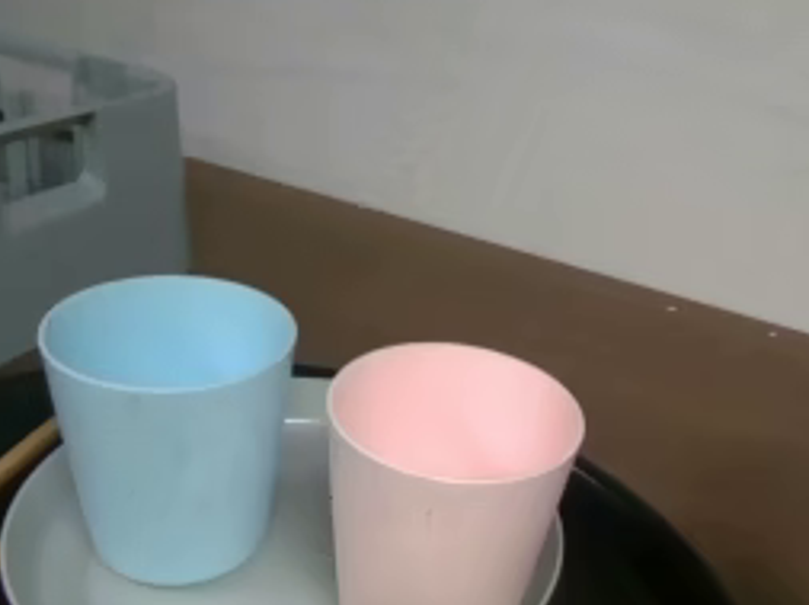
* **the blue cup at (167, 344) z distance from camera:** 353 millimetres
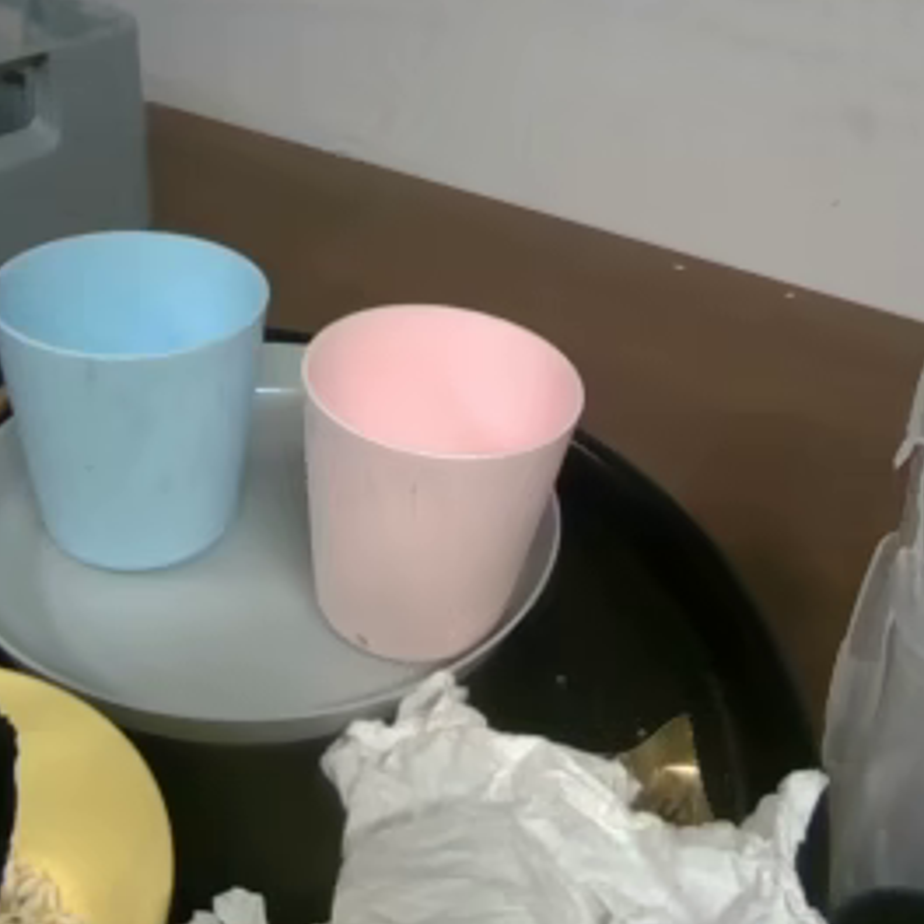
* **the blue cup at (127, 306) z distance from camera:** 353 millimetres
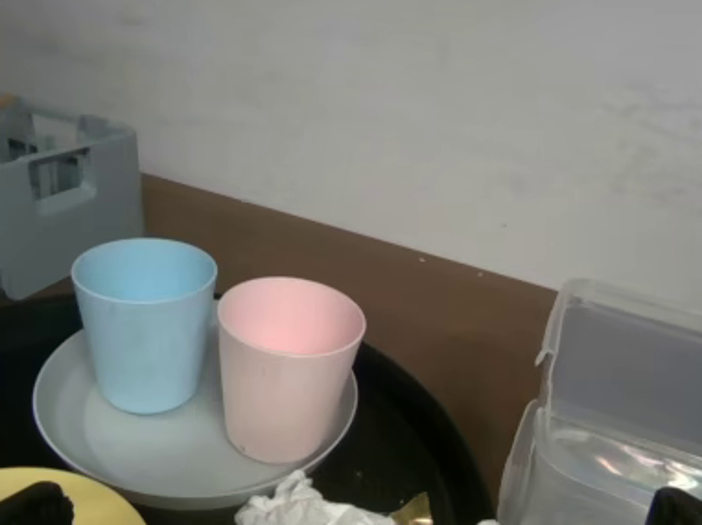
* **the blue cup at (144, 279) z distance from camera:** 355 millimetres
